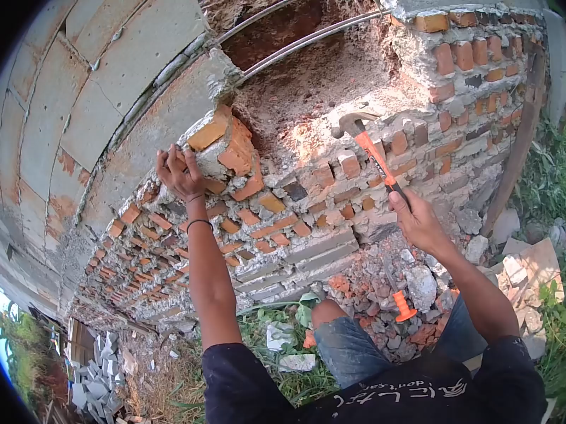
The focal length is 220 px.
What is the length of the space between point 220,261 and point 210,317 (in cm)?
11.6

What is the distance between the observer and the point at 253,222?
2.041ft

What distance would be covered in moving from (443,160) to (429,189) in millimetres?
114

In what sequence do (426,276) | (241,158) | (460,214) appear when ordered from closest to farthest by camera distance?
(241,158) → (426,276) → (460,214)

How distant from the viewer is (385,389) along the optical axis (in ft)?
0.706

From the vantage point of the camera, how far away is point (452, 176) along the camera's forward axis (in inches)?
21.66

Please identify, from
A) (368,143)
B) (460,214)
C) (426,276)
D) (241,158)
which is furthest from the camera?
(460,214)

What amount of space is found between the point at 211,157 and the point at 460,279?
52.2 centimetres

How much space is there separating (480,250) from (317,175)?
2.030ft

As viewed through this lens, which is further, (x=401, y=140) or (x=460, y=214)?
(x=460, y=214)

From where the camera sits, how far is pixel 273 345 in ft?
2.844

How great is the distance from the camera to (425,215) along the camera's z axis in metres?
0.279

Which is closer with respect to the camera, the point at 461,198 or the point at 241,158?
the point at 241,158

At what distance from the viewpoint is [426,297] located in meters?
0.535

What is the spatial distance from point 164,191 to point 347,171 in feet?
1.512

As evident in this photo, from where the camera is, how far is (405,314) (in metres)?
0.557

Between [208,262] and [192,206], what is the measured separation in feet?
0.492

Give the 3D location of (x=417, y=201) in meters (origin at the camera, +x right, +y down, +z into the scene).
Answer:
(0.210, -0.018, 0.295)

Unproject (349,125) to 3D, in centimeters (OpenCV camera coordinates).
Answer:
(9.9, -13.3, 30.1)

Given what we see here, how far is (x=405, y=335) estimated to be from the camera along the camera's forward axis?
24.08 inches

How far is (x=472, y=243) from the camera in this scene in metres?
0.536

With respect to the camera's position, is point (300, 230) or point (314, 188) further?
point (300, 230)

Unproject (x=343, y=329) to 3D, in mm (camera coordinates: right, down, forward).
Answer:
(164, 328, 524)
